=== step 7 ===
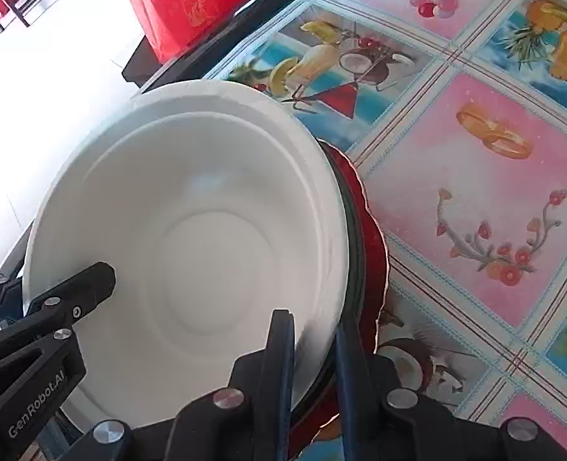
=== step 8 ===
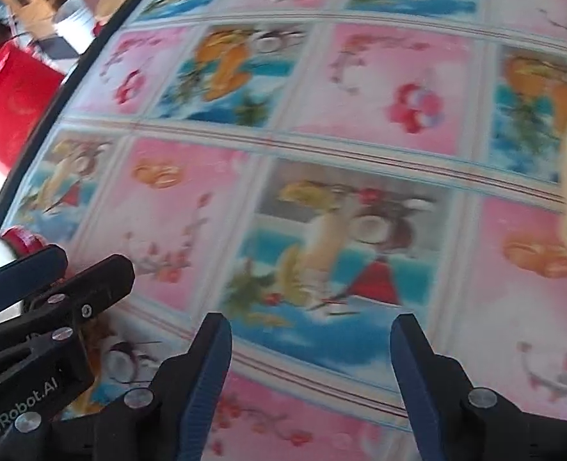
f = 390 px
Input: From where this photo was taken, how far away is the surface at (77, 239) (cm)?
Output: 31.6 centimetres.
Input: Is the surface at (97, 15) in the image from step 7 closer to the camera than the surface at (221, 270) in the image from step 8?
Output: No.
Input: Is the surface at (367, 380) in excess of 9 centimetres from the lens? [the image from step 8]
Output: Yes.
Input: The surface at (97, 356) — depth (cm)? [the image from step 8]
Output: 26.4 centimetres.
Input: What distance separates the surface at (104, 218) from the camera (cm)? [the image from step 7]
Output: 18.4 centimetres.
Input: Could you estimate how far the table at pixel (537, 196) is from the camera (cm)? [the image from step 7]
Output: 19.6 centimetres.
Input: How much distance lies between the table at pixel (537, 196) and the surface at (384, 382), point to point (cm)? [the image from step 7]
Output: 17.5 centimetres.
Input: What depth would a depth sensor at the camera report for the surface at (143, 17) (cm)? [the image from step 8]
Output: 43.7 centimetres.
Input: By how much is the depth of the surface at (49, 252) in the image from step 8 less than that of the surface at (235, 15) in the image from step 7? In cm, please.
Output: 14.2 centimetres.
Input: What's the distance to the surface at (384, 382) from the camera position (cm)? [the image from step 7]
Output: 8.6 centimetres.
